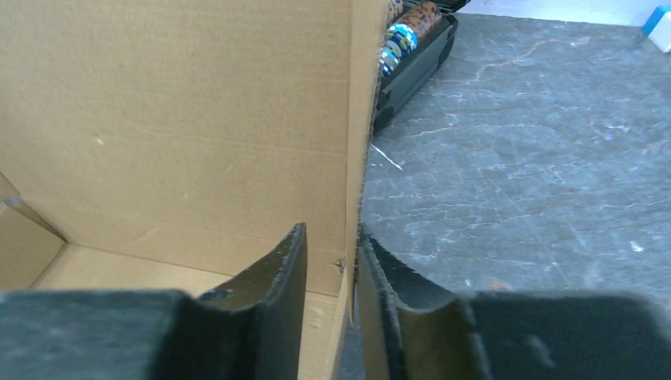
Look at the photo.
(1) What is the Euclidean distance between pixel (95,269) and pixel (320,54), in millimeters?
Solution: About 270 millimeters.
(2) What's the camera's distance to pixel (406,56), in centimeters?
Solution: About 36.1 centimeters.
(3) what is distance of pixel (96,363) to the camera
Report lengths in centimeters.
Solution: About 3.0 centimeters.
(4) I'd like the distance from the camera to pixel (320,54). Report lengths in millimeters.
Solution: About 129 millimeters.
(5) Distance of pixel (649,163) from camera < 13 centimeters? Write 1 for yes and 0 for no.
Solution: 0
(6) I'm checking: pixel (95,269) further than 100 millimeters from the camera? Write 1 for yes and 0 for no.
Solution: 1
